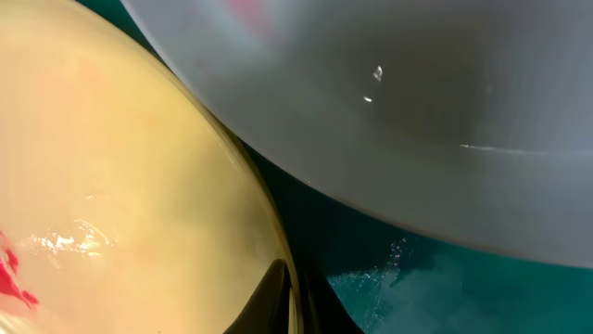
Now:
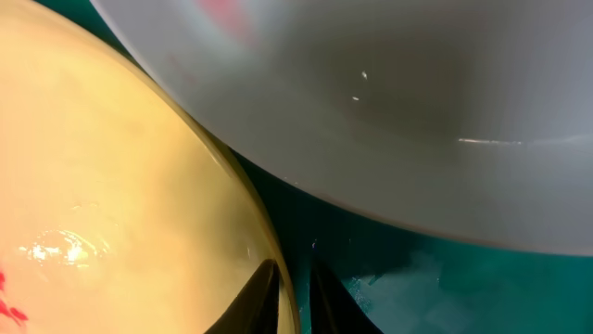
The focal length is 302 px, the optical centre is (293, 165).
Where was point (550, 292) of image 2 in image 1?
[580, 302]
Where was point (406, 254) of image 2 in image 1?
[428, 258]
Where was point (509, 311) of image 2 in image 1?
[534, 319]
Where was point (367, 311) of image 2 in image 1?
[387, 313]
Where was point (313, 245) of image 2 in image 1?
[334, 246]
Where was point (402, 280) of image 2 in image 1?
[424, 284]
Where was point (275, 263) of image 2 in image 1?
on the gripper
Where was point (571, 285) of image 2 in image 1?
out of view
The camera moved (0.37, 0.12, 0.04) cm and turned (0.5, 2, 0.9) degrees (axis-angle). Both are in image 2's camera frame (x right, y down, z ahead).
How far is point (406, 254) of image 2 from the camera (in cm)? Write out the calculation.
In image 1: (428, 258)
Lens distortion: small
Corrected for the turn = (428, 258) rotated by (-0.5, -2, -0.9) degrees = (417, 257)
Parallax in x = 417 - 406 = 11 px
Pixels from centre = 417 - 293 = 124 px
Depth = (focal length * move right - pixels from centre * move ahead) / parallax = (302 * 0.37 - 124 * 0.04) / 11 = (111.74 - 4.96) / 11 = 106.78 / 11 = 9.7 cm
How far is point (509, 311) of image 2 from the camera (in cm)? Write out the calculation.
In image 1: (534, 319)
Lens distortion: small
Corrected for the turn = (534, 319) rotated by (-0.5, -2, -0.9) degrees = (521, 315)
Parallax in x = 521 - 509 = 12 px
Pixels from centre = 521 - 293 = 228 px
Depth = (focal length * move right - pixels from centre * move ahead) / parallax = (302 * 0.37 - 228 * 0.04) / 12 = (111.74 - 9.12) / 12 = 102.62 / 12 = 8.6 cm
